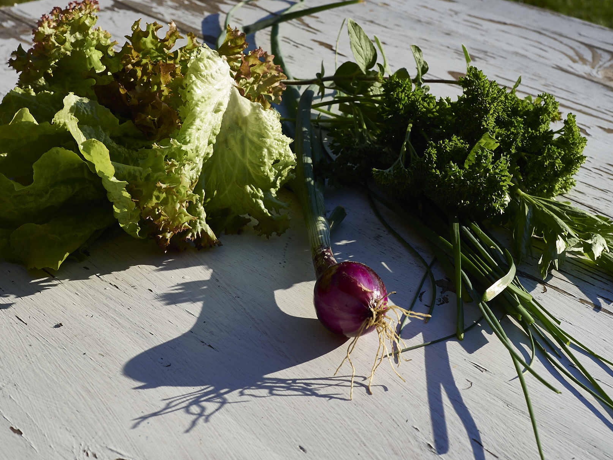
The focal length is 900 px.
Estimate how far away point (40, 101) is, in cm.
71.4
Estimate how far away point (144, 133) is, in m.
0.72
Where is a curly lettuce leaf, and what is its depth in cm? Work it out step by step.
Pixel: (184, 158)
Edge pixels: (162, 247), (213, 51)
Span in the image = √((213 - 162)² + (247 - 51)²) = 203 px
Real span ≈ 15.4 cm
Distance from the camera = focal length × real span / span in the image = 900 × 15.4 / 203 = 68.3 cm
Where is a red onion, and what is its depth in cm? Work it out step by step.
Pixel: (350, 299)
Edge pixels: (337, 264), (364, 334)
Span in the image = √((364 - 337)² + (334 - 264)²) = 75 px
Real span ≈ 5.4 cm
Distance from the camera = focal length × real span / span in the image = 900 × 5.4 / 75 = 64.8 cm
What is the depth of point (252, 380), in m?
0.62
